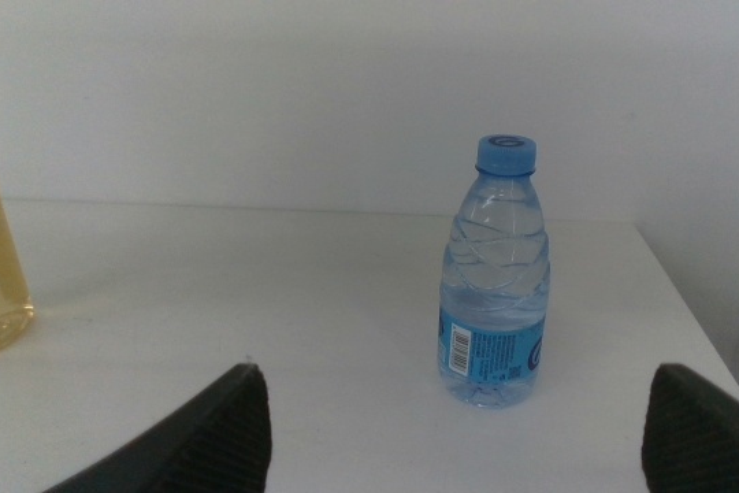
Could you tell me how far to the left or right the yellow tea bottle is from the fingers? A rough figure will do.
left by 29 cm
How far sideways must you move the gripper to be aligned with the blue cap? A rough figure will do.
right by 4 cm
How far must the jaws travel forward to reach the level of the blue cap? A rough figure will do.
~22 cm
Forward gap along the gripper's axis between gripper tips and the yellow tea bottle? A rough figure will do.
~29 cm
